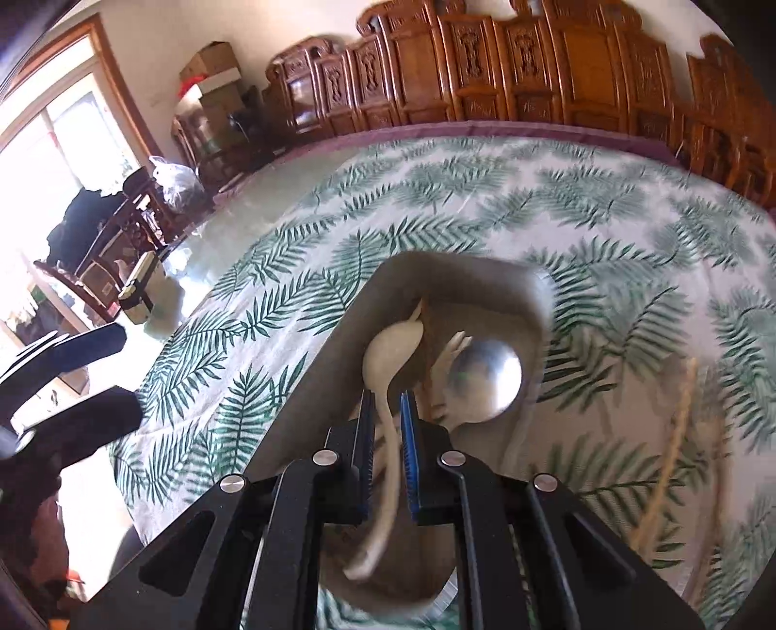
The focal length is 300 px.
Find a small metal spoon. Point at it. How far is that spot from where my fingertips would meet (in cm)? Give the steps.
Where the fingertips would meet: at (388, 409), depth ~ 12.9 cm
Small metal spoon: at (486, 375), depth ~ 15.8 cm
Forward = object depth - fingertip depth = 15.8 - 12.9 = 2.9 cm
Right of the fingertips ~ 5.5 cm
Down from the fingertips ~ -1.0 cm
Distance = sqrt(forward**2 + right**2 + down**2) = sqrt(2.9**2 + 5.5**2 + (-1.0)**2) = 6.3 cm
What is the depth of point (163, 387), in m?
0.283
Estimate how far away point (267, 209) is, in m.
0.528
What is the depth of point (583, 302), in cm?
20.2
